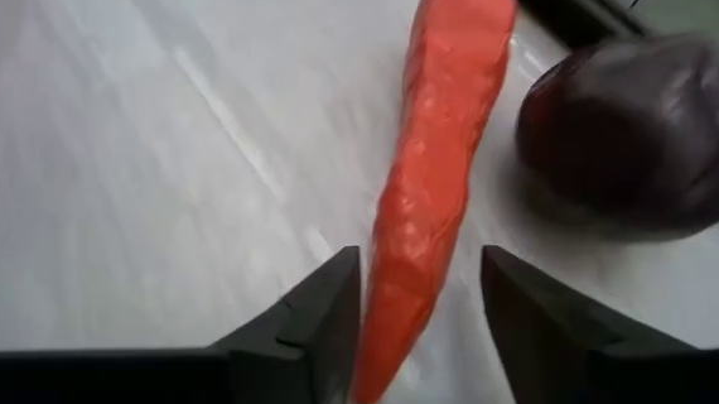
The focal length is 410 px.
### Find the distance between the spot at pixel [344, 173] and the camera. A rough figure will do. Use a full sentence.
The camera is separated from the spot at pixel [344, 173] by 151 millimeters.

### What's the z-distance of the spot at pixel [276, 1] from the camera? A rough figure will do. Use a full sentence.
From the lens, the spot at pixel [276, 1] is about 191 millimeters away.

### The spot at pixel [521, 322] and the spot at pixel [404, 200]: which one is nearer to the camera? Use a full sentence.
Depth-wise, of the spot at pixel [521, 322] and the spot at pixel [404, 200], the nearer is the spot at pixel [521, 322].

### Which is the far one, the spot at pixel [372, 39] or the spot at pixel [680, 279]? Use a full sentence.
Of the spot at pixel [372, 39] and the spot at pixel [680, 279], the one with the larger depth is the spot at pixel [372, 39].

### Give the depth of the spot at pixel [117, 157] relative to the camera. A rough figure will do. Use a full sentence.
The spot at pixel [117, 157] has a depth from the camera of 147 millimeters.

### Estimate, in the real 3D scene, the distance from the spot at pixel [344, 173] to the spot at pixel [372, 39]. A rough figure will do. Use a full sentence.
From the spot at pixel [344, 173] to the spot at pixel [372, 39] it is 72 millimeters.

